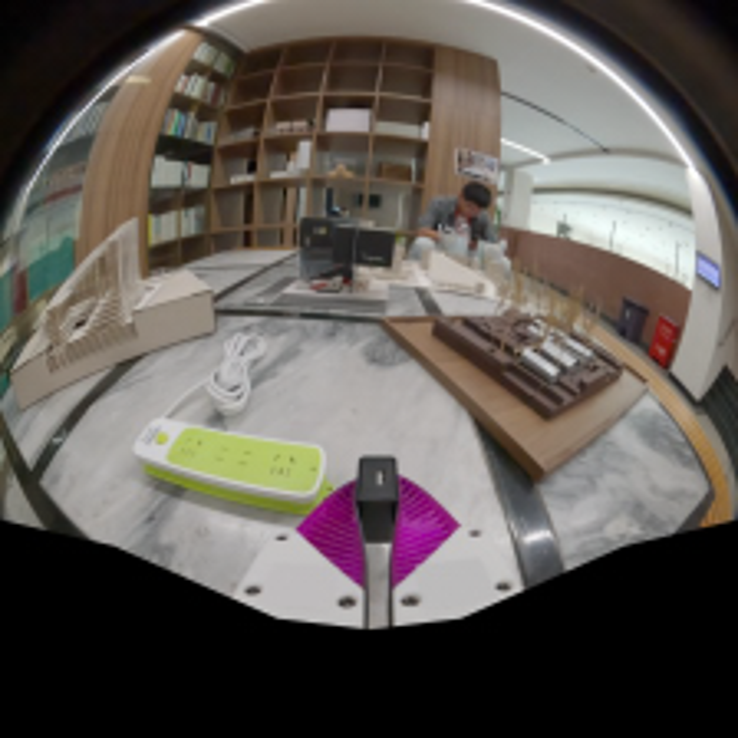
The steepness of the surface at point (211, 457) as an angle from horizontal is 1°.
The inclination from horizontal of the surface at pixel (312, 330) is 0°.
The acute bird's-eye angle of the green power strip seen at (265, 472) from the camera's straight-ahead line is 89°.
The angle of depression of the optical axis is 30°.
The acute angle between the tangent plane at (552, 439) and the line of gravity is 90°.
